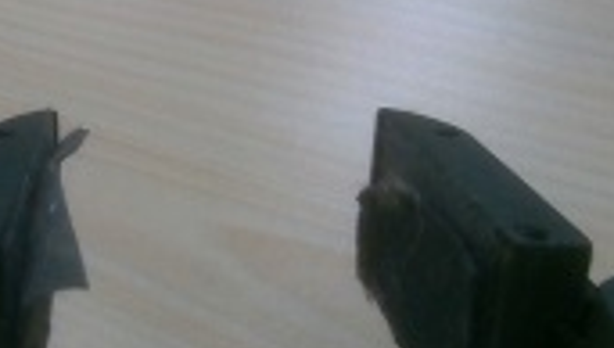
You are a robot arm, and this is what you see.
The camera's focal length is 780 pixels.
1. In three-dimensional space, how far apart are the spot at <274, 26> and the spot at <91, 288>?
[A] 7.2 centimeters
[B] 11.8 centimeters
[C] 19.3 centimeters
B
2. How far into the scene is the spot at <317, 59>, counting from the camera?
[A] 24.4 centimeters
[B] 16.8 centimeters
A
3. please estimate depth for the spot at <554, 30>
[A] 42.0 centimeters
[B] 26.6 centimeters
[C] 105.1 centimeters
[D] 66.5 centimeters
B
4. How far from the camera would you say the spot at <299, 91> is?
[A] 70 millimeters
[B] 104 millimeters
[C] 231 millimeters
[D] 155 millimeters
C
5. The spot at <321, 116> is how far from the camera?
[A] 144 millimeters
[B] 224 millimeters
B
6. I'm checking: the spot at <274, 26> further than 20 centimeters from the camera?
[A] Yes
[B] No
A
